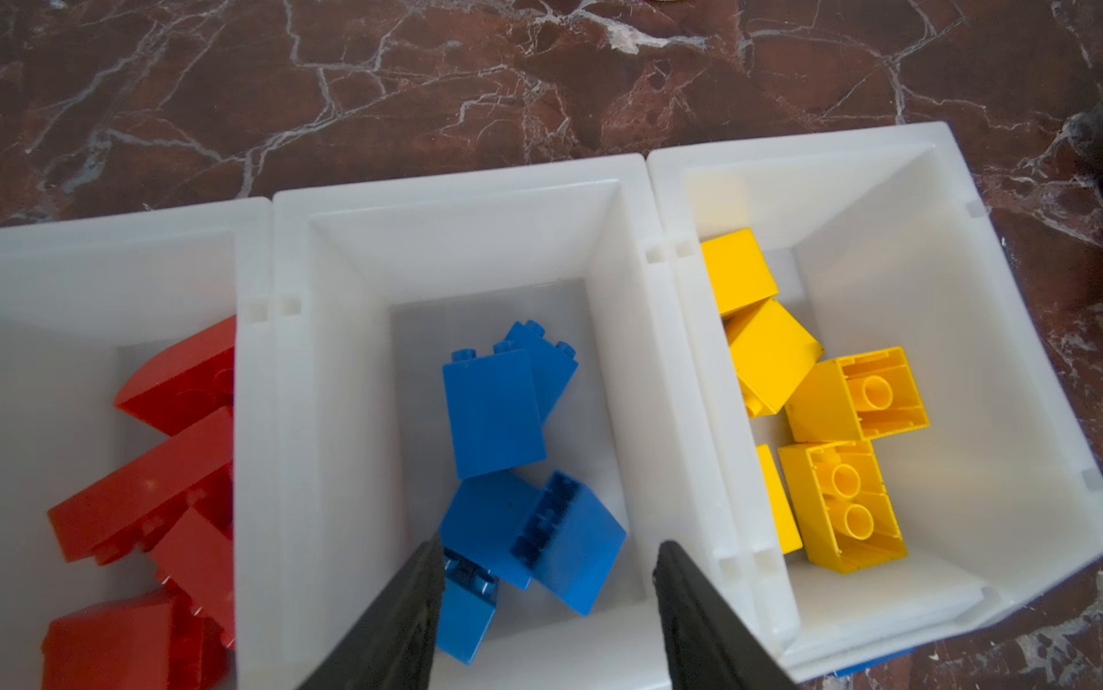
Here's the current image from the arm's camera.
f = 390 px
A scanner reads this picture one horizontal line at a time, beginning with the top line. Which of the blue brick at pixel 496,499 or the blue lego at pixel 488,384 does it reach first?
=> the blue lego
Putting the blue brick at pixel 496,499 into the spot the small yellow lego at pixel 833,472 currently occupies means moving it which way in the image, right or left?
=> right
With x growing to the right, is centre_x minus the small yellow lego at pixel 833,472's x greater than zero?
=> no
